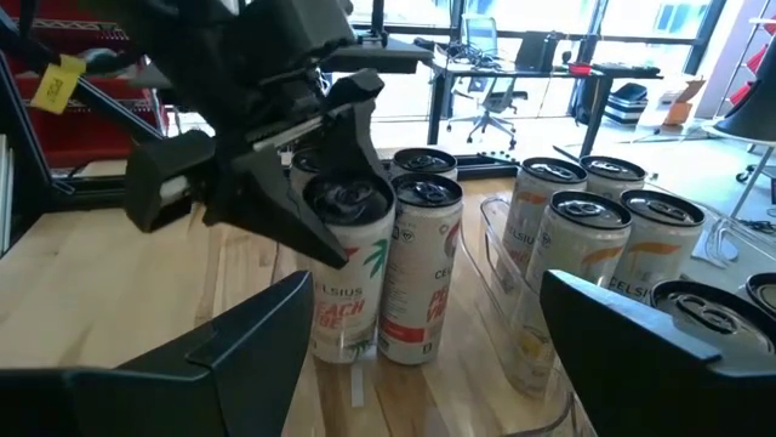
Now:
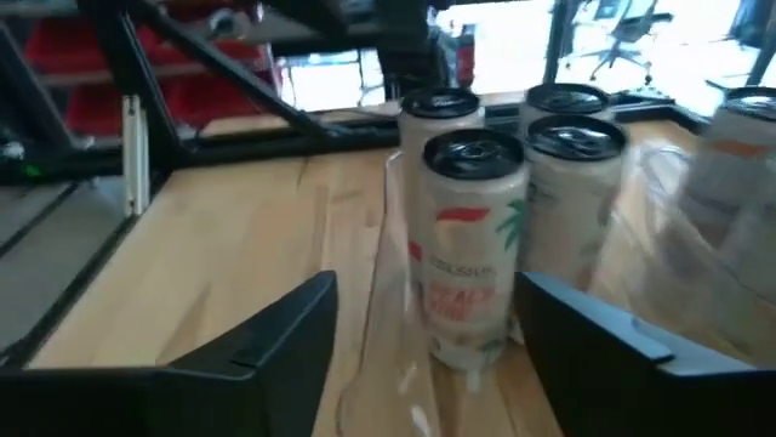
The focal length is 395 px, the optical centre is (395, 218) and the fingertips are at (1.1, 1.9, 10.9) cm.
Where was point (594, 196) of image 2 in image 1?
[440, 233]
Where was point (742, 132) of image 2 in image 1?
[534, 188]
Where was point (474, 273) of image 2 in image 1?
[345, 293]
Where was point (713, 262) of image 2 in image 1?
[520, 279]
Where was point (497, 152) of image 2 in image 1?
[372, 197]
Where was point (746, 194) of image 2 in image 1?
[536, 229]
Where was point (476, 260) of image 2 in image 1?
[347, 283]
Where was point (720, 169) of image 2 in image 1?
[525, 213]
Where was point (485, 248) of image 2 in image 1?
[355, 274]
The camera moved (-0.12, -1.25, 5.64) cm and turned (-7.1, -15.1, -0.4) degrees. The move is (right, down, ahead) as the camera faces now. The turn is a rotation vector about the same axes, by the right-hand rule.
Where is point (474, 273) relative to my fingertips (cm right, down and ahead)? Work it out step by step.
In image 1: (345, 293)
Lens distortion: small
Corrected for the turn = (345, 293) rotated by (7.1, 15.1, 0.4) degrees = (449, 243)
Shift in y = 243 - 273 = -30 px
Pixels from centre = 243 - 218 = 25 px
Depth = (focal length * move down - pixels from centre * move ahead) / shift = (395 * (-1.25) - 25 * 5.64) / (-30) = (-493.75 - 141) / (-30) = -634.75 / (-30) = 21.2 cm
Right of the camera = (x - centre x) * depth / focal length = (474 - 395) * 21.2 / 395 = 4.2 cm
Down from the camera = (y - centre y) * depth / focal length = (273 - 218) * 21.2 / 395 = 3.0 cm
Offset = (right, down, depth) - fingertips = (4.2, 3.0, 21.2) - (1.1, 1.9, 10.9) = (3.1, 1.1, 10.3) cm
Between the fingers? no
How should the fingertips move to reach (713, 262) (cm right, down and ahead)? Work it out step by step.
In image 1: (520, 279)
Lens distortion: small
Corrected for the turn = (520, 279) rotated by (7.1, 15.1, 0.4) degrees = (645, 235)
Shift in x = 645 - 713 = -68 px
Pixels from centre = 645 - 395 = 250 px
Depth = (focal length * move right - pixels from centre * move ahead) / shift = (395 * (-0.12) - 250 * 5.64) / (-68) = (-47.4 - 1410) / (-68) = -1457.4 / (-68) = 21.4 cm
Right of the camera: about 17.4 cm
Down from the camera: about 2.5 cm
Offset = (right, down, depth) - fingertips = (17.4, 2.5, 21.4) - (1.1, 1.9, 10.9) = (16.3, 0.6, 10.5) cm
Between the fingers? no
